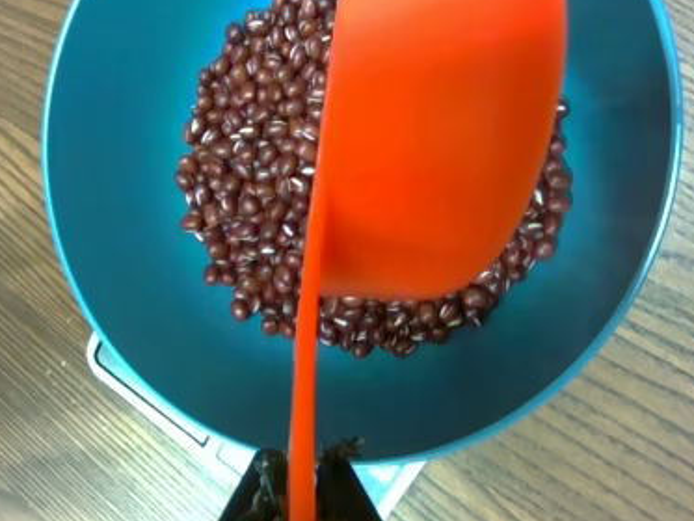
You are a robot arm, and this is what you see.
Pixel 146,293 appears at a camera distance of 189 mm.
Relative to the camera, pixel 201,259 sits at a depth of 212 mm.
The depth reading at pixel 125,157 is 194 mm.
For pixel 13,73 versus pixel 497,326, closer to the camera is pixel 497,326.
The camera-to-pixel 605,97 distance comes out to 157 mm.
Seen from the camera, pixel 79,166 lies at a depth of 180 mm.
